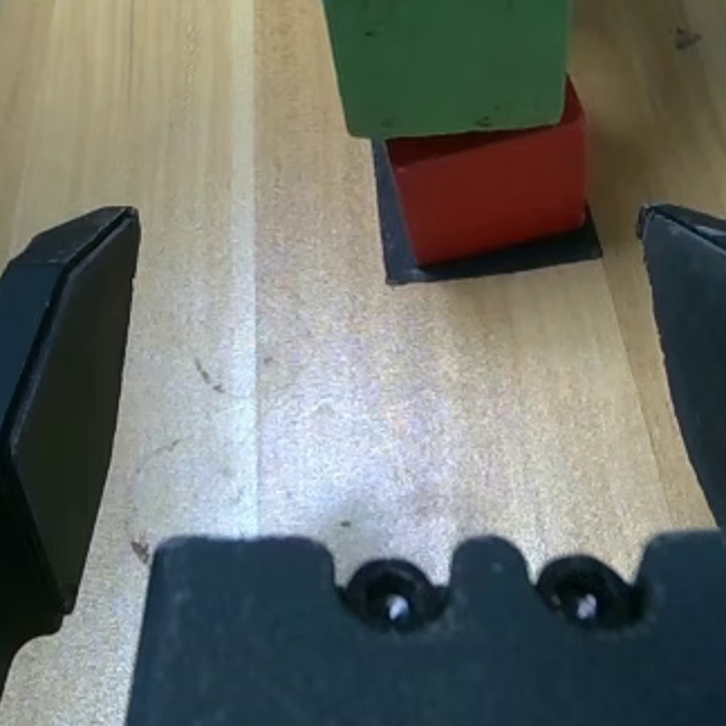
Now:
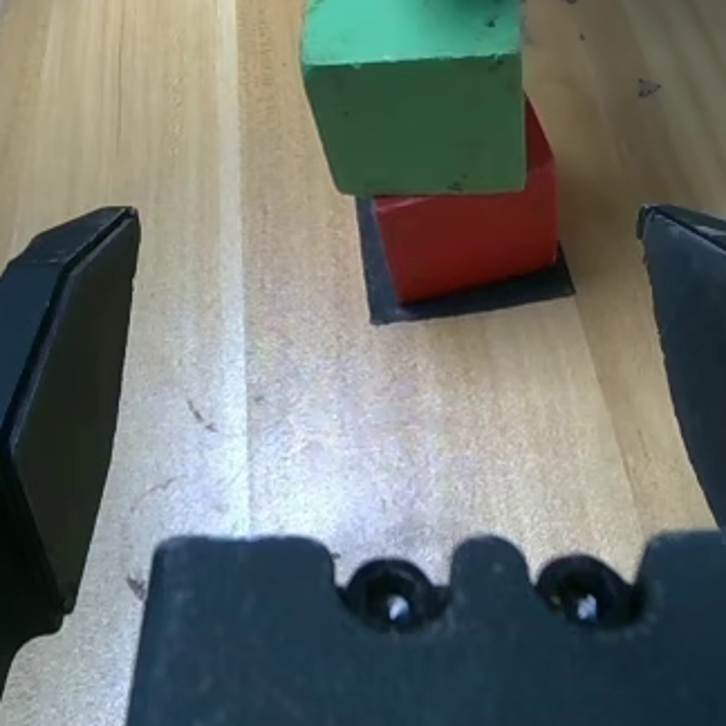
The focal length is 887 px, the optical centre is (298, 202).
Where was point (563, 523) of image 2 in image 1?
[583, 496]
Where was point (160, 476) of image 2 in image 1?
[166, 437]
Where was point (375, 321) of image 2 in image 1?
[391, 281]
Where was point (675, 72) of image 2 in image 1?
[716, 22]
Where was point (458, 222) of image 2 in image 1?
[479, 181]
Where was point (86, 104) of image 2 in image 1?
[97, 52]
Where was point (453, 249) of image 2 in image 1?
[474, 209]
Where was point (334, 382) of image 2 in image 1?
[347, 344]
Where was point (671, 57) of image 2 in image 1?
[712, 5]
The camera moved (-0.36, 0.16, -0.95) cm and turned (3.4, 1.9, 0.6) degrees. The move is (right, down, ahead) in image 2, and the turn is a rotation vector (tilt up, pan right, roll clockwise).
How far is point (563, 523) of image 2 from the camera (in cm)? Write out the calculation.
Match in image 1: (583, 496)
Lens distortion: small
Corrected for the turn = (583, 496) rotated by (-3.4, -1.9, -0.6) degrees = (560, 549)
Shift in y = 549 - 523 = 26 px
Pixels from centre = 549 - 202 = 347 px
Depth = (focal length · move down - pixels from centre · move ahead) / shift = (887 · 0.16 - 347 · (-0.95)) / 26 = (141.92 - (-329.65)) / 26 = 471.57 / 26 = 18.1 cm
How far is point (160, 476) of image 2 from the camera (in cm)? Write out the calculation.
Match in image 1: (166, 437)
Lens distortion: small
Corrected for the turn = (166, 437) rotated by (-3.4, -1.9, -0.6) degrees = (136, 497)
Shift in x = 136 - 160 = -24 px
Pixels from centre = 136 - 298 = -162 px
Depth = (focal length · move right - pixels from centre · move ahead) / shift = (887 · (-0.36) - (-162) · (-0.95)) / (-24) = (-319.32 - 153.9) / (-24) = -473.22 / (-24) = 19.7 cm
